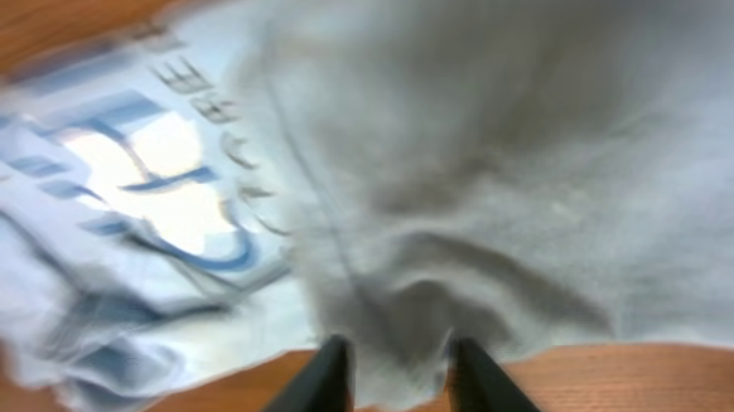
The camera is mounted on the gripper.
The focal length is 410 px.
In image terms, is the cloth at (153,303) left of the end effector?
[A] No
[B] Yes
B
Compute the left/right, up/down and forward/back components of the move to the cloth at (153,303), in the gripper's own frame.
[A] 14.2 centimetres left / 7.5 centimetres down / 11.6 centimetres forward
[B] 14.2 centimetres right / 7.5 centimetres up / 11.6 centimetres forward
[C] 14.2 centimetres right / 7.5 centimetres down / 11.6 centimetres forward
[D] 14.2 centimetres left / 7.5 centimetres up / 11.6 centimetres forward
A
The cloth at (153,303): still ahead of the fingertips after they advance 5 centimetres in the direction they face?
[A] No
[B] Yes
B
